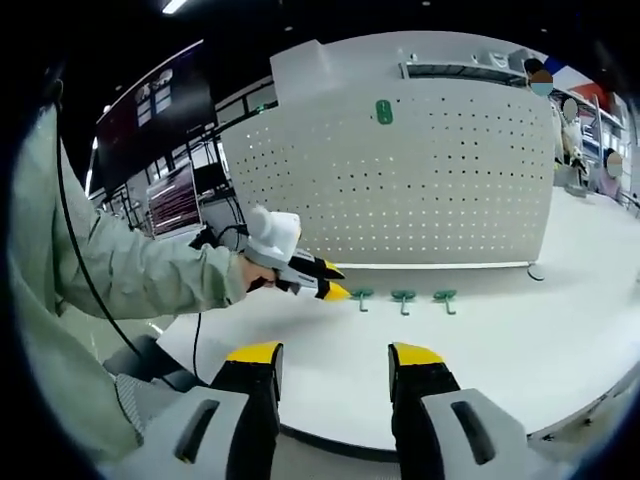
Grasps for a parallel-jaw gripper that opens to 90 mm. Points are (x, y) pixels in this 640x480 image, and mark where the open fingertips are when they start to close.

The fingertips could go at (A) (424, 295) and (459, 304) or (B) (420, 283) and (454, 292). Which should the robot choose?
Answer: A

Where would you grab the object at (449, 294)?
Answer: [[428, 297], [456, 301]]

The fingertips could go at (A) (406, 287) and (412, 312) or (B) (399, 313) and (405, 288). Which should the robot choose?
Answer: A

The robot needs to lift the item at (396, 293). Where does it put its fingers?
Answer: [[385, 299], [420, 300]]

